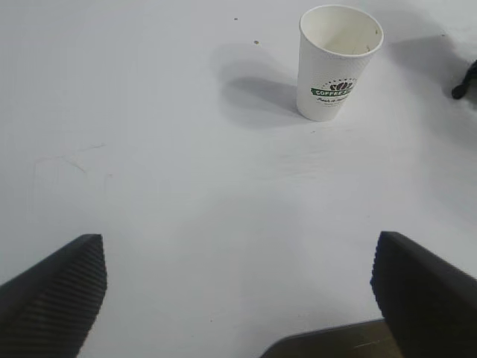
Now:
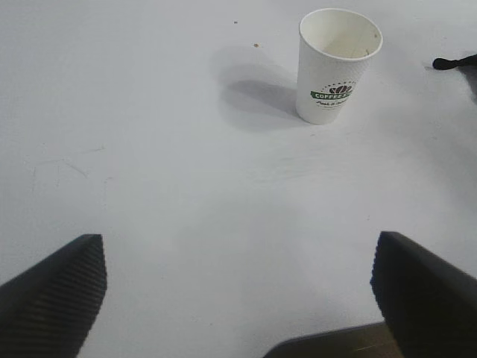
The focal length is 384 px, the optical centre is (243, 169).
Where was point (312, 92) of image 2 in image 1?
[313, 89]
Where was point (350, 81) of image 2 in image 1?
[351, 78]
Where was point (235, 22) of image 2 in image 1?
[235, 19]
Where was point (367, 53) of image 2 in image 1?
[368, 49]
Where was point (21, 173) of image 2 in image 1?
[21, 170]
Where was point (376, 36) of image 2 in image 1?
[376, 32]
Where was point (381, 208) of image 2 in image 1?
[381, 205]
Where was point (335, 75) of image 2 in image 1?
[336, 72]
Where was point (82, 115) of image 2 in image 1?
[82, 112]
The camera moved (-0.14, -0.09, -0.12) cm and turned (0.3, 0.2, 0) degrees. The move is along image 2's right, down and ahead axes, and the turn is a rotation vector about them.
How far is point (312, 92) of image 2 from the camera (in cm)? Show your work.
In image 1: (313, 89)
Lens distortion: small
Without the rotation = (313, 89) rotated by (-0.3, -0.2, 0) degrees = (312, 91)
Shift in y = 91 − 92 = -1 px, too small to triangulate
Depth by eye ≈ 43.2 cm
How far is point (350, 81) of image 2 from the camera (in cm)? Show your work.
In image 1: (351, 78)
Lens distortion: small
Without the rotation = (351, 78) rotated by (-0.3, -0.2, 0) degrees = (349, 80)
Shift in x = 349 − 350 = -1 px, too small to triangulate
Depth by eye ≈ 40.1 cm
